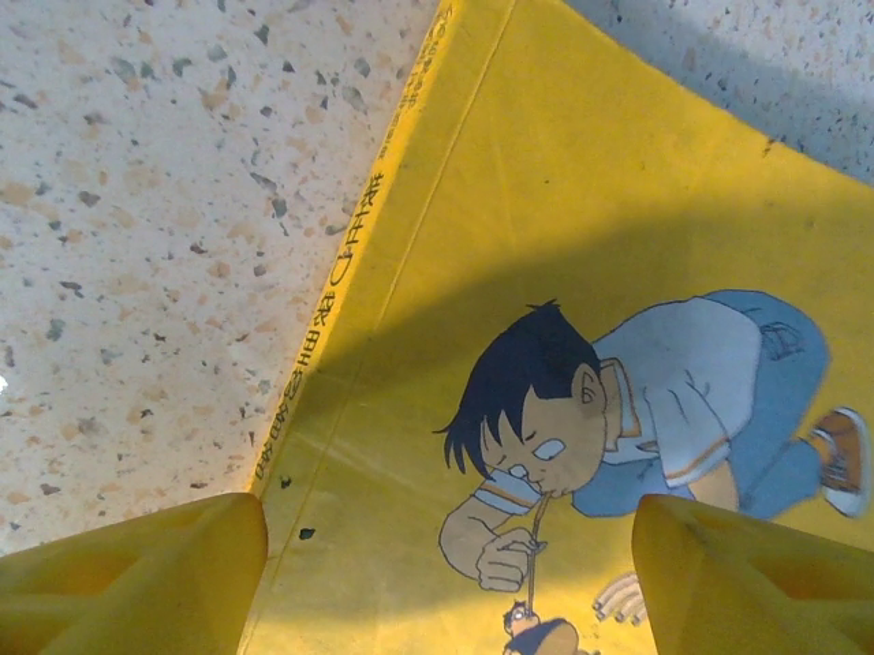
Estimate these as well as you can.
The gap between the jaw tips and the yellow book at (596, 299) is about 2.0 in.
